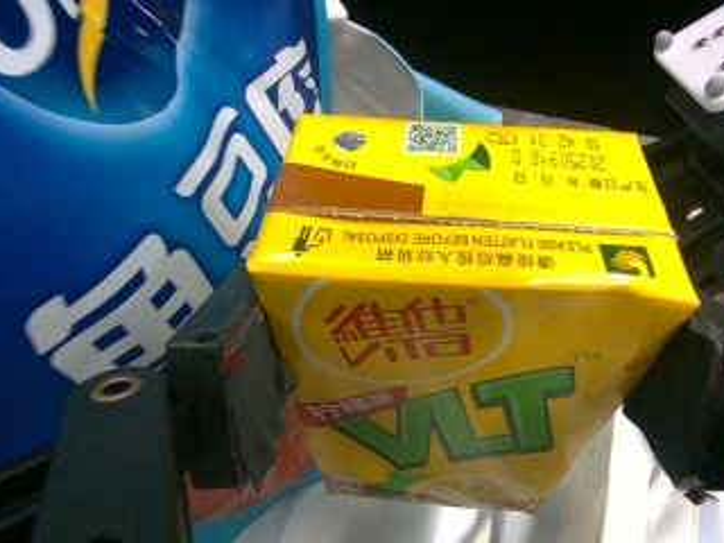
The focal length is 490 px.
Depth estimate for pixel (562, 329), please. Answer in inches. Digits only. 3
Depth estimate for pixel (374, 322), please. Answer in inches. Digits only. 3
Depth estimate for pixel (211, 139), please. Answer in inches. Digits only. 5
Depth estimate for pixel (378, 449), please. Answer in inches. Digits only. 5
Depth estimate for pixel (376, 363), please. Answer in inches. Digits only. 4
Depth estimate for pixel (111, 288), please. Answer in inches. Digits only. 4
